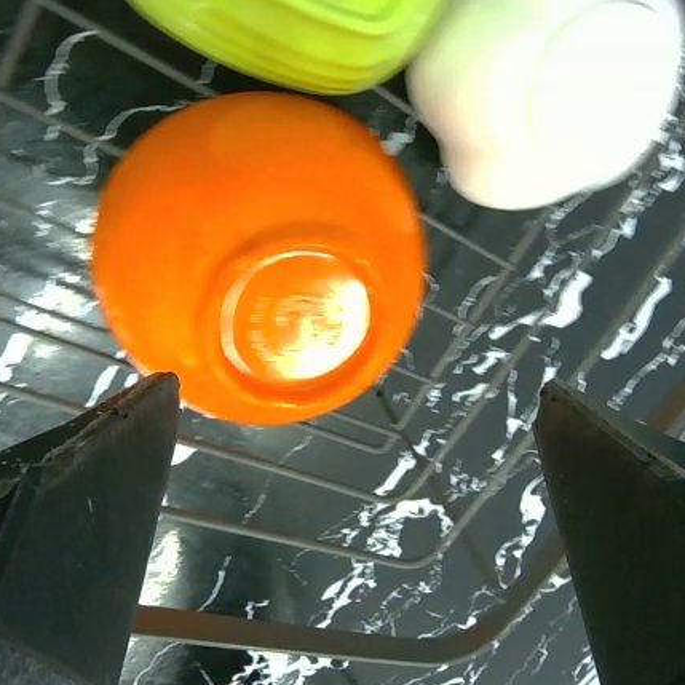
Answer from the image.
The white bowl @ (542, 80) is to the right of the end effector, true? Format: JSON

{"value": true}

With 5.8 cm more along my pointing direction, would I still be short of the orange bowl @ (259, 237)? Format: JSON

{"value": false}

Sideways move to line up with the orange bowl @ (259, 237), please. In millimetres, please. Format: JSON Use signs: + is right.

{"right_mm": -25}

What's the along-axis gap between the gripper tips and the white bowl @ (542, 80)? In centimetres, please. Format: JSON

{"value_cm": 9.7}

